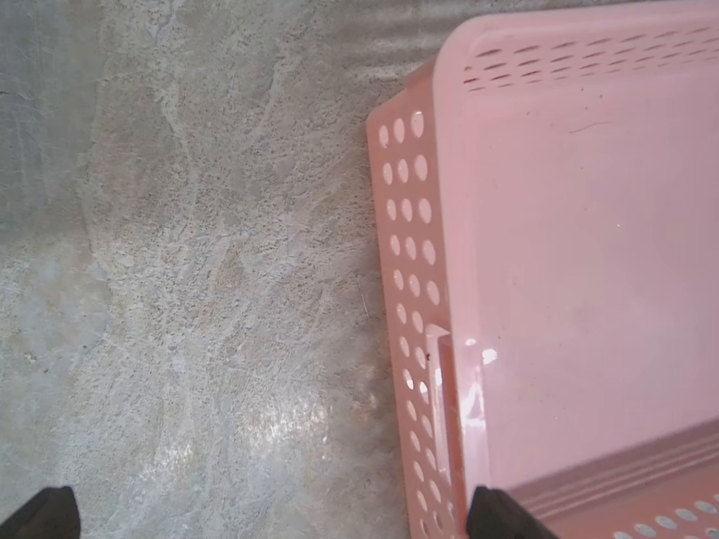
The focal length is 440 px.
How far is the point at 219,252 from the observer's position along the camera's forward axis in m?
0.192

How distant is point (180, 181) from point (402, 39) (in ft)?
0.404

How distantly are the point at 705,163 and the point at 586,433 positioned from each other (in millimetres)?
160

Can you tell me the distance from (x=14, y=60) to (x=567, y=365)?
1.011ft

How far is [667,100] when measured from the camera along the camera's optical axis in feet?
0.898

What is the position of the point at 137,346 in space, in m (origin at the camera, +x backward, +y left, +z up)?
(-0.183, 0.101, -0.033)

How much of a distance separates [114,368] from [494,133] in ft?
0.701

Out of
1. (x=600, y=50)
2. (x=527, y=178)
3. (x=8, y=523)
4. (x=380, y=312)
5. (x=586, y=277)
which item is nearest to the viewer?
(x=8, y=523)

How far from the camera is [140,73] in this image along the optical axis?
0.170 m

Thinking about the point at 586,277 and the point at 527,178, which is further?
the point at 586,277

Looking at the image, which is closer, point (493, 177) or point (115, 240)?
point (115, 240)

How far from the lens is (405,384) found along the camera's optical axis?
212 mm

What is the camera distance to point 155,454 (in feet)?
0.632

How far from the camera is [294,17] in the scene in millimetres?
192

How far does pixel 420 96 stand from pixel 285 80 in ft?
0.258

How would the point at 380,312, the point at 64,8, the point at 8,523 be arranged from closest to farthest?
the point at 8,523, the point at 64,8, the point at 380,312

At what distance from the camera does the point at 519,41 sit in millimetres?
147

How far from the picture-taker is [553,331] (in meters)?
0.267

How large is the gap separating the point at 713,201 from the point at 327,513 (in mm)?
278

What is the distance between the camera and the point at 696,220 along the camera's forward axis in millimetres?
295

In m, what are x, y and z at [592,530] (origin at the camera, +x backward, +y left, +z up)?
(-0.265, -0.119, -0.129)

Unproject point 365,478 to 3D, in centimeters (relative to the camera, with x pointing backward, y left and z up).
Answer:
(-23.6, 0.0, -10.2)

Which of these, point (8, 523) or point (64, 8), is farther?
point (64, 8)
